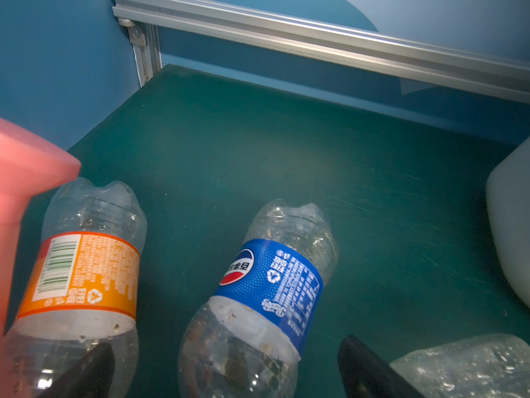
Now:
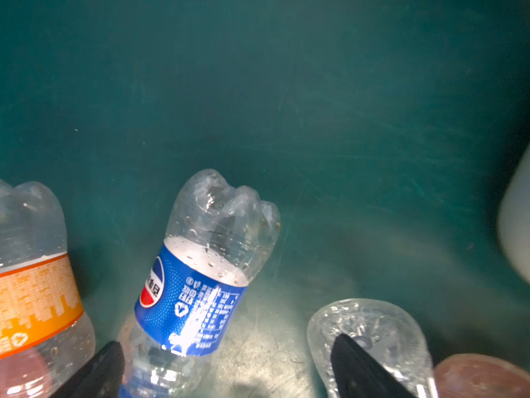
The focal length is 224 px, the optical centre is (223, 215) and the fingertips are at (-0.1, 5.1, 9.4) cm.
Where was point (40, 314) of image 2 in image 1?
[118, 284]
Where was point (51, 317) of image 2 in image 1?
[123, 294]
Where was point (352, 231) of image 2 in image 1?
[393, 288]
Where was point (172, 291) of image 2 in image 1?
[264, 262]
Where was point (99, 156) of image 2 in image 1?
[178, 211]
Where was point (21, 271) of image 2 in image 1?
[120, 240]
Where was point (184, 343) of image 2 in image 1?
[277, 312]
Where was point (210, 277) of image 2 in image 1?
[298, 252]
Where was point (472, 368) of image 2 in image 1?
out of view
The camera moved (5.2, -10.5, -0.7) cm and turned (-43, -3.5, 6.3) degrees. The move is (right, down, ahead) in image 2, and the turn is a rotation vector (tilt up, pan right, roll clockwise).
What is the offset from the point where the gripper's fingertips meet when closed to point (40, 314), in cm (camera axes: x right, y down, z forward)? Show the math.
Same point in image 1: (118, 284)
Lens distortion: small
With the camera's turn undone = (118, 284) rotated by (43, 3.5, -6.3) degrees = (129, 119)
Parallax in y = 119 - 314 = -195 px
Pixels from centre = 119 - 215 = -96 px
Depth = (focal length * move down - pixels from centre * move ahead) / parallax = (224 * (-10.5) - (-96) * (-0.7)) / (-195) = (-2352 - 67.2) / (-195) = -2419.2 / (-195) = 12.4 cm
Right of the camera: about -10.1 cm
Down from the camera: about 5.0 cm
From the fingertips = (right, down, depth) - fingertips = (-10.1, 5.0, 12.4) - (-0.1, 5.1, 9.4) = (-10.0, -0.1, 3.0) cm
Between the fingers? no
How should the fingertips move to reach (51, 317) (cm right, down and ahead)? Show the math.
Same point in image 1: (123, 294)
Lens distortion: small
With the camera's turn undone = (123, 294) rotated by (43, 3.5, -6.3) degrees = (138, 128)
Parallax in y = 128 - 317 = -189 px
Pixels from centre = 128 - 215 = -87 px
Depth = (focal length * move down - pixels from centre * move ahead) / parallax = (224 * (-10.5) - (-87) * (-0.7)) / (-189) = (-2352 - 60.9) / (-189) = -2412.9 / (-189) = 12.8 cm
Right of the camera: about -9.8 cm
Down from the camera: about 5.4 cm
From the fingertips = (right, down, depth) - fingertips = (-9.8, 5.4, 12.8) - (-0.1, 5.1, 9.4) = (-9.7, 0.3, 3.4) cm
Between the fingers? no
